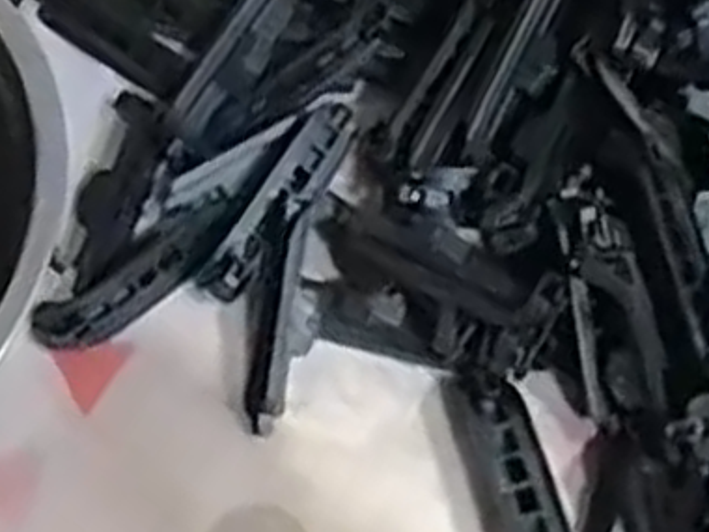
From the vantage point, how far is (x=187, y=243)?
1.375 ft

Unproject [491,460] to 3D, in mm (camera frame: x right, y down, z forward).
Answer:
(41, 58, 390)

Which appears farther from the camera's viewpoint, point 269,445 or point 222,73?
point 222,73

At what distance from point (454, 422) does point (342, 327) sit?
0.150ft

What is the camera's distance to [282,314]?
0.393 meters

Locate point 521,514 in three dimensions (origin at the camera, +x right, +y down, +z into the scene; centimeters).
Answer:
(4.8, 7.2, 37.9)

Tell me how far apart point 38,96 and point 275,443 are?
0.125 metres

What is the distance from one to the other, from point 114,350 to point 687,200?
7.14 inches

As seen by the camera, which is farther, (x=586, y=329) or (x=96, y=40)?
(x=96, y=40)

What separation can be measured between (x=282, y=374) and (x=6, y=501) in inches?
3.44

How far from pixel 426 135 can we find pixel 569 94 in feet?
0.160

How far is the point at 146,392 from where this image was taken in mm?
401

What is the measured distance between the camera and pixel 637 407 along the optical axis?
0.390 m

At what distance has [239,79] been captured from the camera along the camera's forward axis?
43.9cm

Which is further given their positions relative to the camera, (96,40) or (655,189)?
(96,40)

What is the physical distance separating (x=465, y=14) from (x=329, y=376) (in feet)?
0.425

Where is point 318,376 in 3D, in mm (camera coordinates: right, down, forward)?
(-11, 35, 410)

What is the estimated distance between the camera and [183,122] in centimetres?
43.5

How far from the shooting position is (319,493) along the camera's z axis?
393 mm

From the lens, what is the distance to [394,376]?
1.352 feet

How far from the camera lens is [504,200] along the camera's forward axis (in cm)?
39.1
